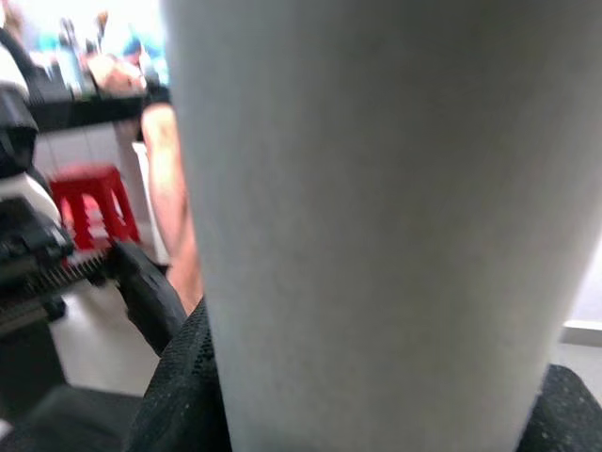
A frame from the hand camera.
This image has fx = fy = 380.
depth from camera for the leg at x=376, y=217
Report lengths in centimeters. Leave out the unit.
4.4
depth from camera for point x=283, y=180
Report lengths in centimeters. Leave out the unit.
4.4
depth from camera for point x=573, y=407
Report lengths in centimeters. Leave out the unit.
6.4
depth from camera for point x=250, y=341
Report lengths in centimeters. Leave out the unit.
5.7
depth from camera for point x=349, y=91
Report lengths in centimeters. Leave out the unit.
3.9
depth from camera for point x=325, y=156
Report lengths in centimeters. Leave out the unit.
4.2
